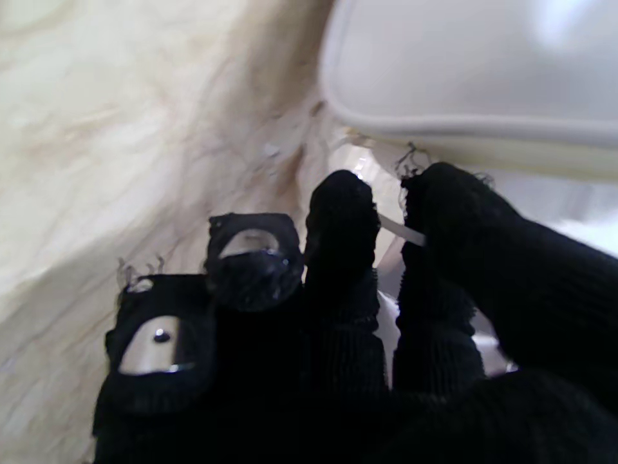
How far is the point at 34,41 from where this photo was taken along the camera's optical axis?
0.231 feet

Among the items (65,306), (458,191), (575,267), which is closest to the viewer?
(575,267)

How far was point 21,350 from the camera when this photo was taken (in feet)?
0.32

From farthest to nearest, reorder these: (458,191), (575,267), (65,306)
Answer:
1. (65,306)
2. (458,191)
3. (575,267)

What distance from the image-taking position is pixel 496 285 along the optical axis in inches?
2.63

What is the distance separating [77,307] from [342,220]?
3.30 inches

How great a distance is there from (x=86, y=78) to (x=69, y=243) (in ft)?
0.14

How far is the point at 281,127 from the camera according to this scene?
163mm

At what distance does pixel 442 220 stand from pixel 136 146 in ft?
0.28

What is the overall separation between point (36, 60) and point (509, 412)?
0.343 ft

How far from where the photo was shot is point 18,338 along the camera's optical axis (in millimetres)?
95

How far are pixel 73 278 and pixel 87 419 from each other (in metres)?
0.07

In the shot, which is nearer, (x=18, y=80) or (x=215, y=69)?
(x=18, y=80)

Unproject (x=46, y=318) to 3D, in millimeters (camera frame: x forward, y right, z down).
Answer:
(100, -74, 24)

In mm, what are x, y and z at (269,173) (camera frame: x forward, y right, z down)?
(172, -19, -28)

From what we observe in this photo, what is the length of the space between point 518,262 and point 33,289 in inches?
4.52

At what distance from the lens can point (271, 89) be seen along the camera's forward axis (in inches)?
5.69

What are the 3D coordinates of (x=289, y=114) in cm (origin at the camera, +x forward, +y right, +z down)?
(16.5, -0.9, -5.5)

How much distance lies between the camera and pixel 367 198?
4.11 inches

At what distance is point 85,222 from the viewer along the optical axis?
3.85 inches

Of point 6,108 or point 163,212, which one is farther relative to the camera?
point 163,212

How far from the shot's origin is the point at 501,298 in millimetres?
65

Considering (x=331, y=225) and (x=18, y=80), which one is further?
(x=331, y=225)
